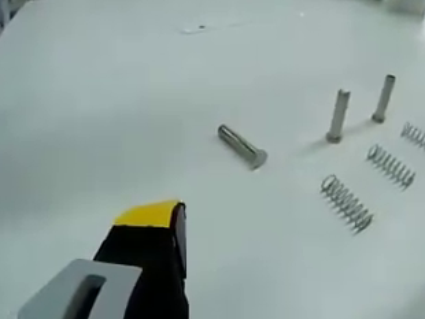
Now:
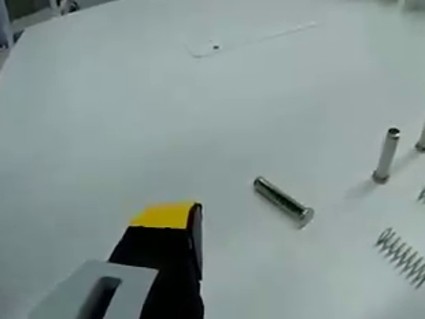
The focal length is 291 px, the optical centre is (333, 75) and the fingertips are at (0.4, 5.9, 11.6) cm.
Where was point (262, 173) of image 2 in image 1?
[225, 122]
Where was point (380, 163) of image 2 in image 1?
[332, 124]
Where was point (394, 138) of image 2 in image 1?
[344, 100]
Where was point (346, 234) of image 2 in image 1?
[294, 179]
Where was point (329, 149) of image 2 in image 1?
[290, 112]
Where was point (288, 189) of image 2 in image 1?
[245, 136]
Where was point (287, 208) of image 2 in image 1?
[243, 150]
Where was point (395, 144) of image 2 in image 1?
[346, 105]
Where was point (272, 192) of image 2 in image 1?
[231, 137]
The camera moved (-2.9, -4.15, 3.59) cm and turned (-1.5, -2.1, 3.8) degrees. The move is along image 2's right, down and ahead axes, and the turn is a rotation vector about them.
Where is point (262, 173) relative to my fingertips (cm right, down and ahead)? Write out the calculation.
Match in image 1: (225, 122)
Lens distortion: small
With the camera's turn undone = (225, 122) rotated by (1.5, 2.1, -3.8) degrees = (240, 120)
Shift in y = 120 - 173 = -53 px
Pixels from centre = 120 - 75 = 45 px
Depth = (focal length * move down - pixels from centre * move ahead) / shift = (291 * (-4.15) - 45 * 3.59) / (-53) = (-1207.65 - 161.55) / (-53) = -1369.2 / (-53) = 25.8 cm
Right of the camera ≈ -6.7 cm
Down from the camera ≈ 9.2 cm
From the fingertips = (right, down, depth) - fingertips = (-6.7, 9.2, 25.8) - (0.4, 5.9, 11.6) = (-7.1, 3.3, 14.2) cm
Would the fingertips close on that exact spot? no
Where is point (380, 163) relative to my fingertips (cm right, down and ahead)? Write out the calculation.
Match in image 1: (332, 124)
Lens distortion: too large to triangulate
Depth by eye ≈ 25.2 cm
Right of the camera ≈ 4.2 cm
Down from the camera ≈ 8.0 cm
From the fingertips = (right, down, depth) - fingertips = (4.2, 8.0, 25.2) - (0.4, 5.9, 11.6) = (3.8, 2.1, 13.6) cm
Would the fingertips close on that exact spot? no
